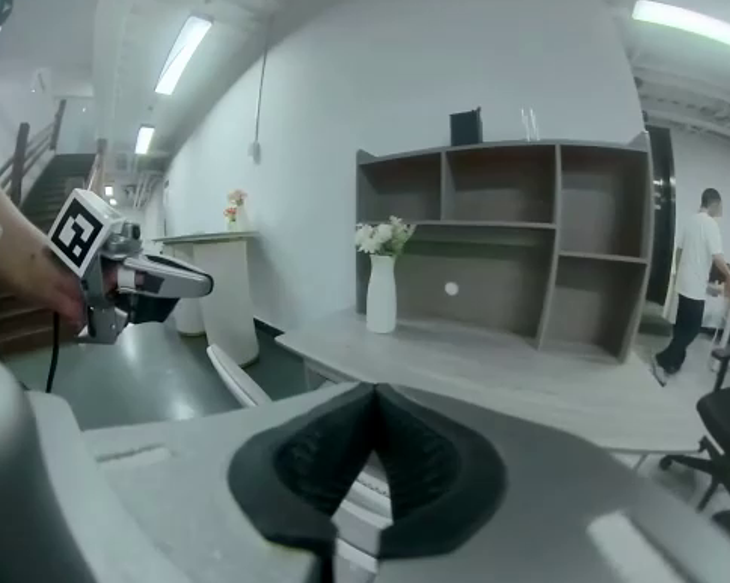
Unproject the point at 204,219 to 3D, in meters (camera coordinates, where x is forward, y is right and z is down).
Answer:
(2.057, -1.710, -0.736)

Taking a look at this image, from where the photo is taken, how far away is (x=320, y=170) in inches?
40.91

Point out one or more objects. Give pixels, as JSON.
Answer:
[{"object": "person", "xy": [690, 283]}, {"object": "chair", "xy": [362, 506]}]

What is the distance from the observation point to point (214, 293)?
3.598 feet

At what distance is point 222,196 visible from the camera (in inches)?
68.17

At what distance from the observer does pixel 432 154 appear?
60.5cm

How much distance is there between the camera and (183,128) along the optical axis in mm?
2456

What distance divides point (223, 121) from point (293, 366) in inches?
87.90

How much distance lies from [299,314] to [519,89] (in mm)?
1484

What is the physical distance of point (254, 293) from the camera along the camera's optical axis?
1.639 meters

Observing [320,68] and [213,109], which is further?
[213,109]

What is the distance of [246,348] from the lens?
1.239 metres

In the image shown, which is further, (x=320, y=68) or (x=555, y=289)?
(x=320, y=68)

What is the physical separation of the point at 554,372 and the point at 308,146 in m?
1.380

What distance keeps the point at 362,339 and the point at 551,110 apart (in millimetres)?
942

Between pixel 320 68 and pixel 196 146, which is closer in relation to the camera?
pixel 320 68

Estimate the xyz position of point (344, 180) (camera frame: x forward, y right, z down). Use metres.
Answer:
(0.968, -0.097, -0.512)

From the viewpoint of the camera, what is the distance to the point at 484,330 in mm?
687
